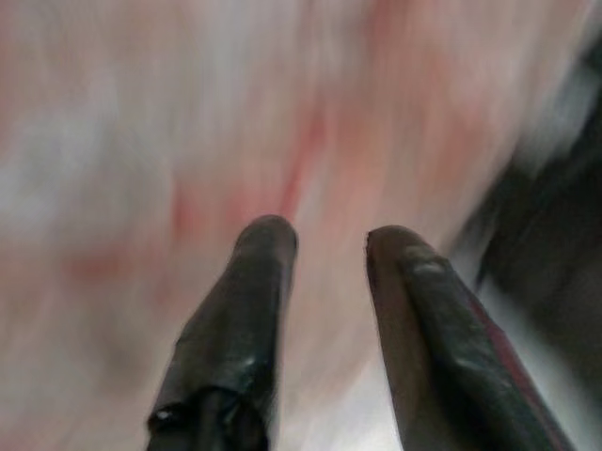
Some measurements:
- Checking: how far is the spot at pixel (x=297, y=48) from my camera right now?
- Roughly 16.7 cm.
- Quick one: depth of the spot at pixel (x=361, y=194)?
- Roughly 26.3 cm.
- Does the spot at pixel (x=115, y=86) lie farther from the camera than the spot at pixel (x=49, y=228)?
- Nope.
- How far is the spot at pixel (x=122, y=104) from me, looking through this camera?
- Roughly 15.3 cm.
